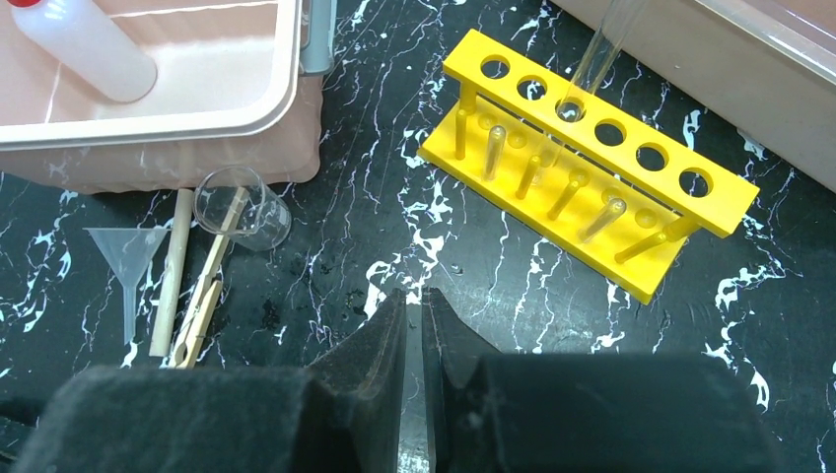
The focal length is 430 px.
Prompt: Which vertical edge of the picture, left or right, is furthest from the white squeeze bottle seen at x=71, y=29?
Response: right

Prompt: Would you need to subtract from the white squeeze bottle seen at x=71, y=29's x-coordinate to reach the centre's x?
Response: no

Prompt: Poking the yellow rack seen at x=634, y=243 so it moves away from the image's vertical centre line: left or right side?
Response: left

